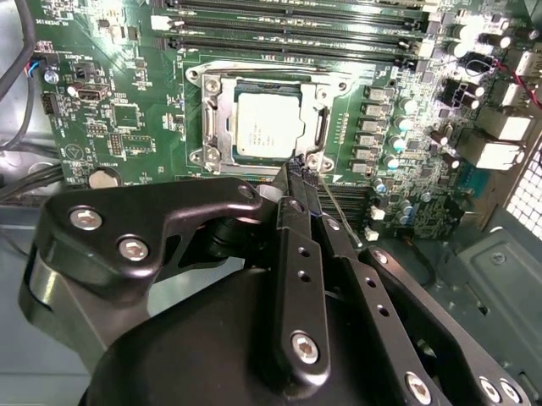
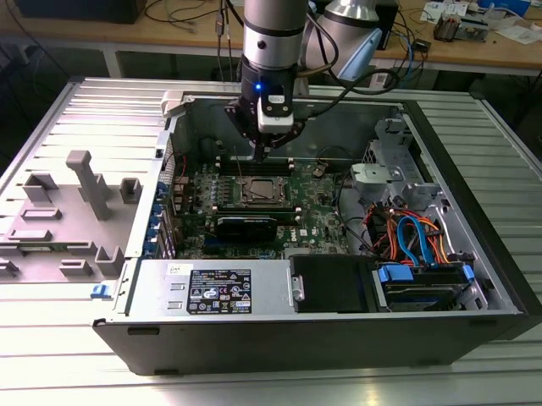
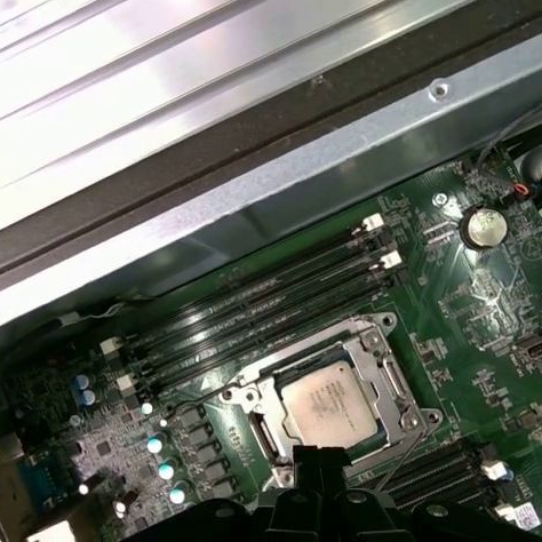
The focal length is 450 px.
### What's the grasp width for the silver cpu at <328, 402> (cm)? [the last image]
approx. 4.0 centimetres

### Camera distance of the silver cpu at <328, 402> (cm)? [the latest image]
approx. 23.2 centimetres

